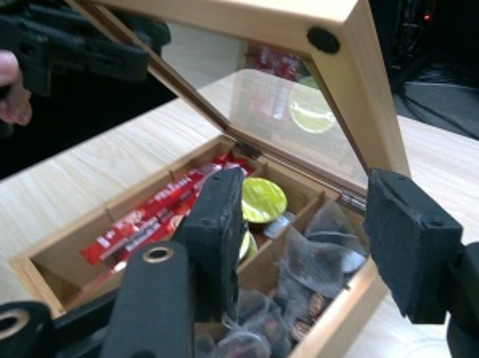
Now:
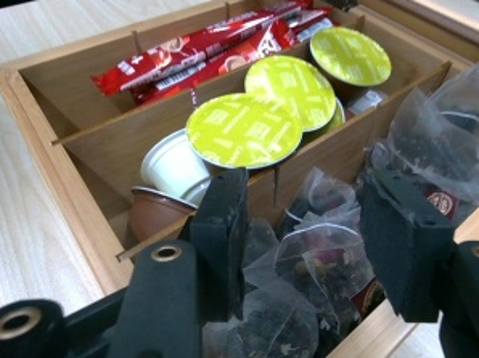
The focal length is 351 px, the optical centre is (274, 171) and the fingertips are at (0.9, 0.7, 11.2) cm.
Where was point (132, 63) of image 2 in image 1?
[107, 237]
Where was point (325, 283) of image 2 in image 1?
out of view
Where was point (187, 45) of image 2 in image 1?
[144, 215]
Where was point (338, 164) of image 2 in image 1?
[258, 279]
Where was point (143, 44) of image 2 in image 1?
[114, 215]
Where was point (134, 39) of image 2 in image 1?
[107, 214]
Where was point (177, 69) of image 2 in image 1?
[139, 233]
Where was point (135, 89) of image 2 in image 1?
[111, 255]
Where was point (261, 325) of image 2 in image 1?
out of view
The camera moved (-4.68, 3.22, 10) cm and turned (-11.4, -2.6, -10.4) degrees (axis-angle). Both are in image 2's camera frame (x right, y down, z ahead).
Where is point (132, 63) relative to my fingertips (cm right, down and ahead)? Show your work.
Match in image 1: (107, 237)
Lens distortion: small
Corrected for the turn = (107, 237) rotated by (11.4, 2.6, 10.4) degrees = (125, 137)
Disparity in y = 137 - 63 = 74 px
Pixels from centre = 137 - 171 = -34 px
Depth = (focal length * move down - pixels from centre * move ahead) / disparity = (351 * 3.22 - (-34) * 10) / 74 = (1130.22 - (-340)) / 74 = 1470.22 / 74 = 19.9 cm
Right of the camera = (x - centre x) * depth / focal length = (132 - 274) * 19.9 / 351 = -8.1 cm
Down from the camera = (y - centre y) * depth / focal length = (63 - 171) * 19.9 / 351 = -6.1 cm
From the fingertips = (right, down, depth) - fingertips = (-8.1, -6.1, 19.9) - (0.9, 0.7, 11.2) = (-9.0, -6.8, 8.7) cm
Between the fingers? no
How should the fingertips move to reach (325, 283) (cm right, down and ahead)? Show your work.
Match in image 1: out of view, so can't triangulate
Depth: about 12.2 cm
Right of the camera = (x - centre x) * depth / focal length = (325 - 274) * 12.2 / 351 = 1.8 cm
Down from the camera = (y - centre y) * depth / focal length = (283 - 171) * 12.2 / 351 = 3.9 cm
From the fingertips = (right, down, depth) - fingertips = (1.8, 3.9, 12.2) - (0.9, 0.7, 11.2) = (0.9, 3.2, 1.0) cm
Between the fingers? no
